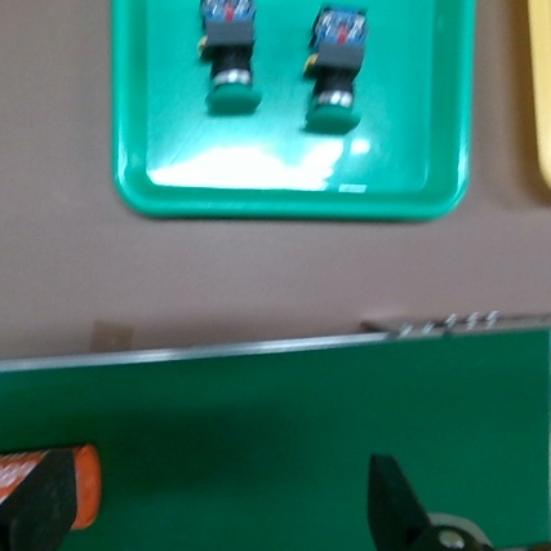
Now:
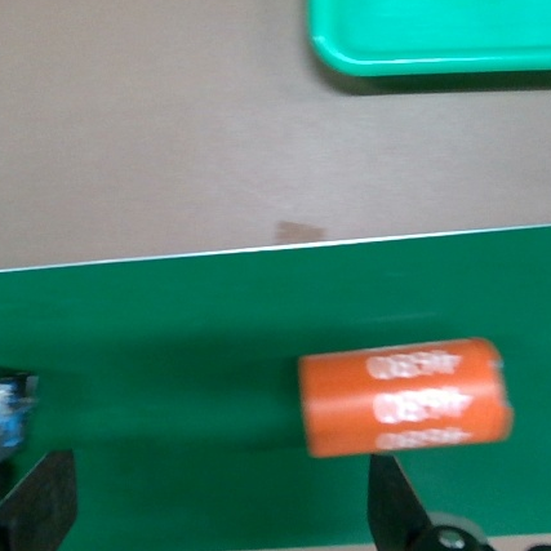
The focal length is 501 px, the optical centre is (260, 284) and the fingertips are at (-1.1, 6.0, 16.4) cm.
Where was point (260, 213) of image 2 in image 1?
[76, 314]
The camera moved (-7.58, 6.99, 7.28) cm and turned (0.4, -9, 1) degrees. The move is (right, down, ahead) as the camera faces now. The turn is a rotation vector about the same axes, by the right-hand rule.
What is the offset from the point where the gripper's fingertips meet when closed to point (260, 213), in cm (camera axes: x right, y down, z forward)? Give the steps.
In image 1: (76, 314)
Lens distortion: small
Without the rotation = (76, 314) rotated by (-0.4, 9, -1) degrees = (162, 319)
Disparity in y = 319 - 213 = 106 px
Pixels from centre = 319 - 284 = 35 px
Depth = (focal length × move down - pixels from centre × move ahead) / disparity = (501 × 6.99 - 35 × 7.28) / 106 = (3501.99 - 254.8) / 106 = 3247.19 / 106 = 30.6 cm
Right of the camera = (x - centre x) × depth / focal length = (260 - 260) × 30.6 / 501 = 0.0 cm
Down from the camera = (y - centre y) × depth / focal length = (213 - 284) × 30.6 / 501 = -4.3 cm
From the fingertips = (right, down, depth) - fingertips = (0.0, -4.3, 30.6) - (-1.1, 6.0, 16.4) = (1.1, -10.3, 14.2) cm
Would the fingertips close on that exact spot? no
